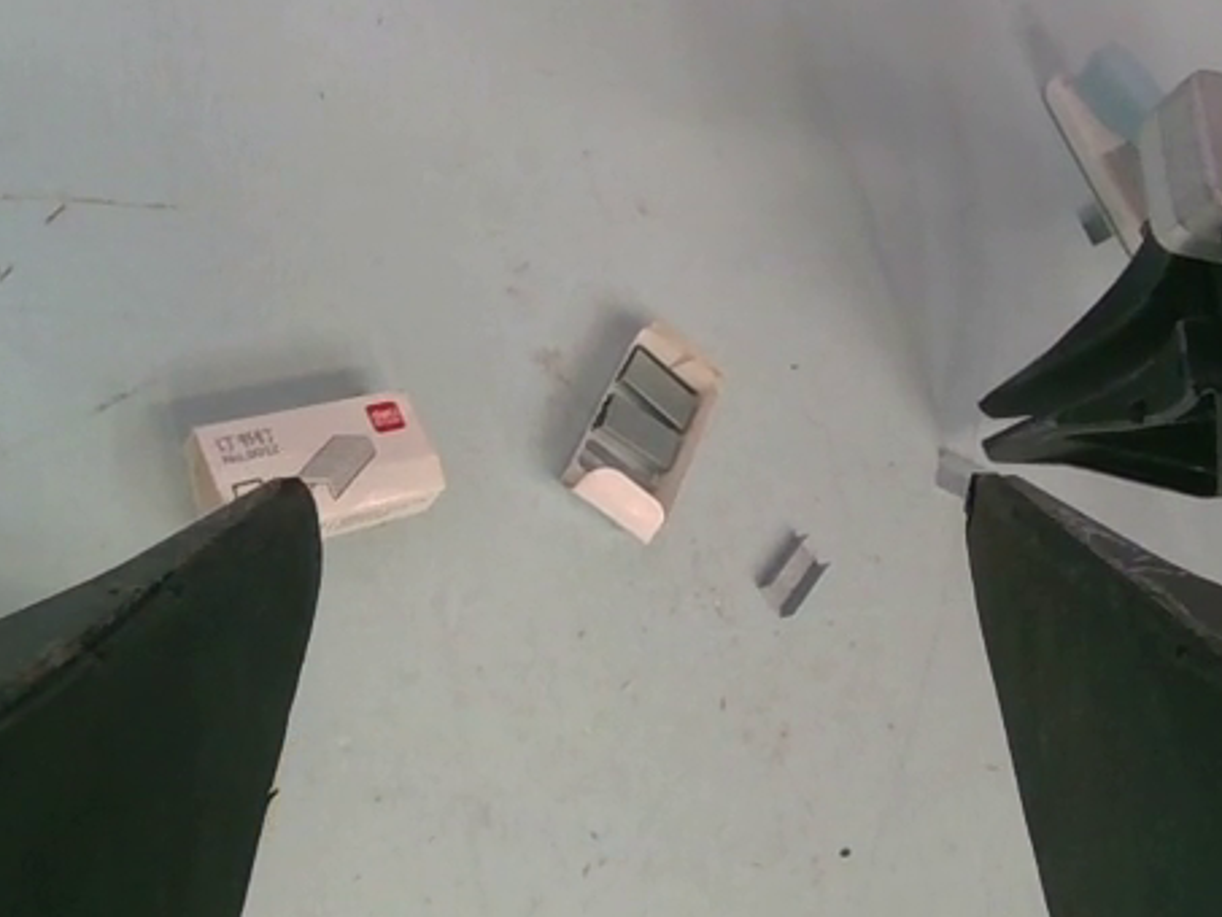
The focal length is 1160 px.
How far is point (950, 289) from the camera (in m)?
0.476
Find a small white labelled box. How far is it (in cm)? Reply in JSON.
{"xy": [349, 443], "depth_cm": 28.0}
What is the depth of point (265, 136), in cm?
31.3
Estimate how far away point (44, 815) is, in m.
0.082
